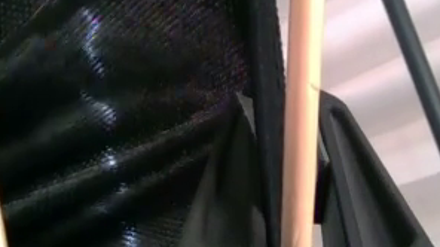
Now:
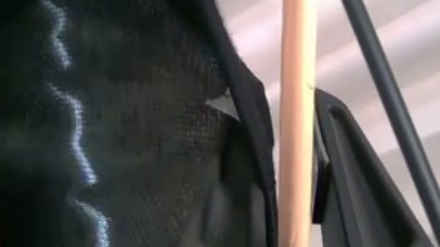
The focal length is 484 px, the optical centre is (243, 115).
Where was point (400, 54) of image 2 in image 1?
out of view
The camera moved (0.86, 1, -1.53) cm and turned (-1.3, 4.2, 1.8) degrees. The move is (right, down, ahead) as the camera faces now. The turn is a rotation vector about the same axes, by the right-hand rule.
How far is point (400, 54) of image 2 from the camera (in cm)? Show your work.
Match in image 1: out of view, so can't triangulate
Estimated depth ~ 112.0 cm
